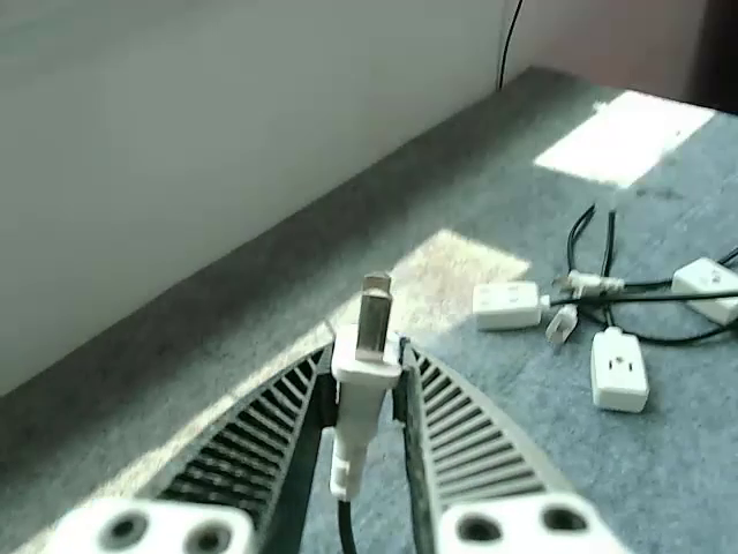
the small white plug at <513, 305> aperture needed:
1.4 inches
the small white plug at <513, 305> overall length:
2.2 inches
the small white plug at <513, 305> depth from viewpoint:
15.0 inches
